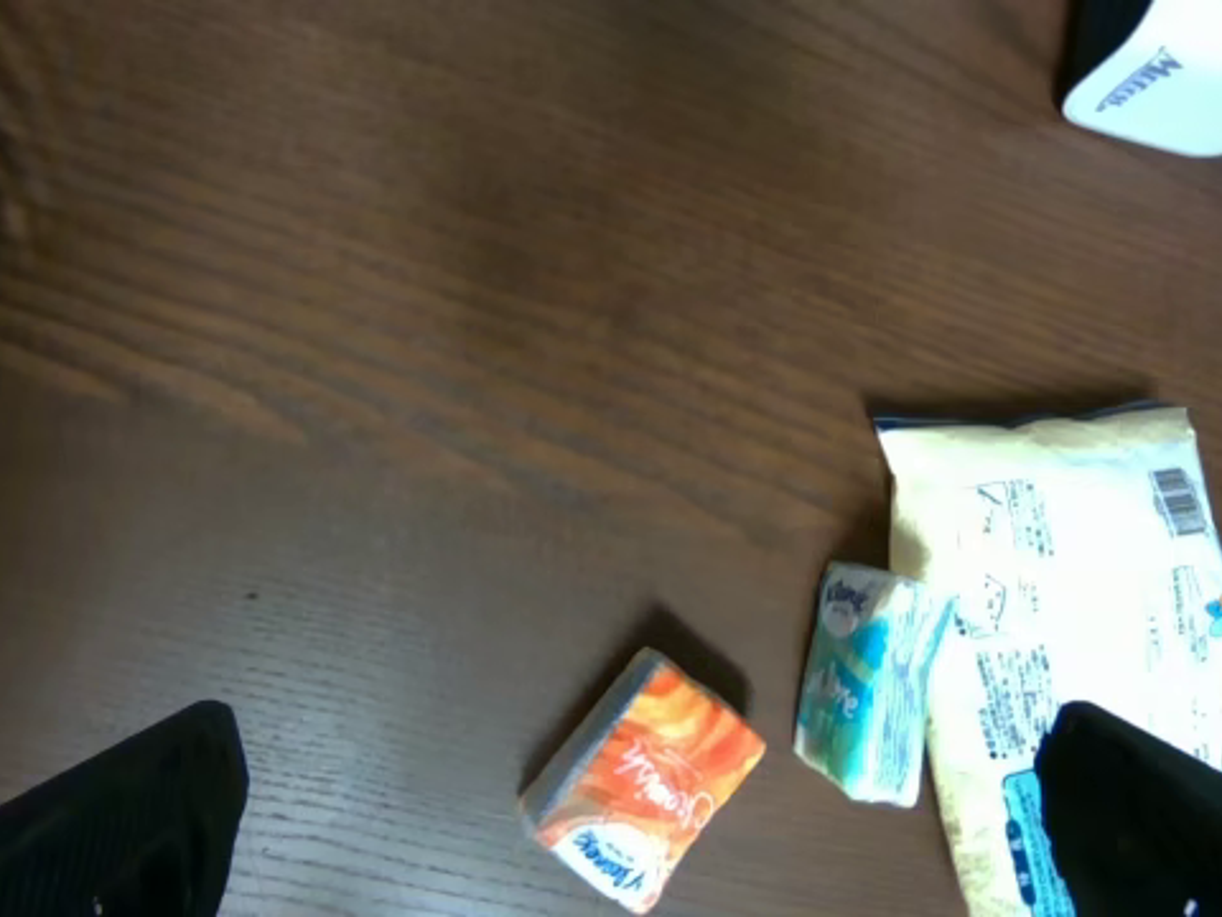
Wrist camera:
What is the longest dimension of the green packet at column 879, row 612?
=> about 7.4 cm
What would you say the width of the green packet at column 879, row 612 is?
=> about 4.5 cm
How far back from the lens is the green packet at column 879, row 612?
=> about 27.2 cm
